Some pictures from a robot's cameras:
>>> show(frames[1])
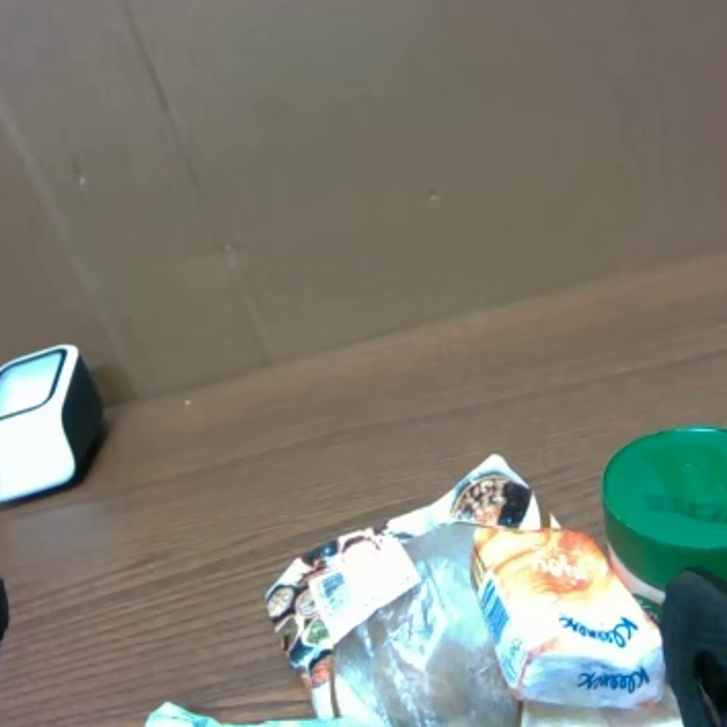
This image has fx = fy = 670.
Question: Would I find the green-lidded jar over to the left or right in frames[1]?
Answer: Right

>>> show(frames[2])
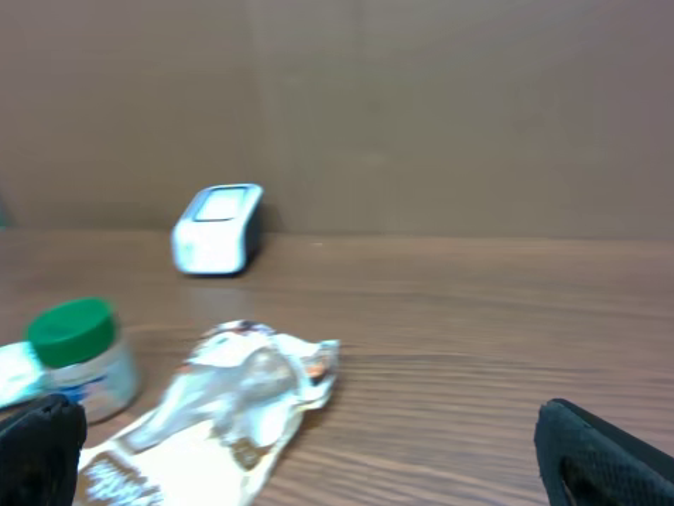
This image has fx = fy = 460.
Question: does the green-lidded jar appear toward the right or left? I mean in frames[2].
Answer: Left

